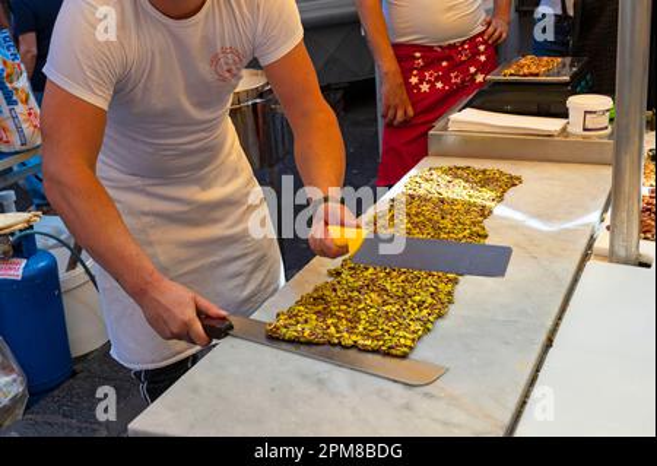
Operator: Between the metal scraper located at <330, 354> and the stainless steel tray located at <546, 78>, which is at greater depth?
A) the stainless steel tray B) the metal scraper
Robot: A
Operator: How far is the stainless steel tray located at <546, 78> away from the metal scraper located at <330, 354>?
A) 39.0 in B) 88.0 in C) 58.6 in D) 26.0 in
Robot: C
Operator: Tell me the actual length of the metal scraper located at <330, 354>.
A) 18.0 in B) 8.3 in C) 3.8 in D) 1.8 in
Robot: A
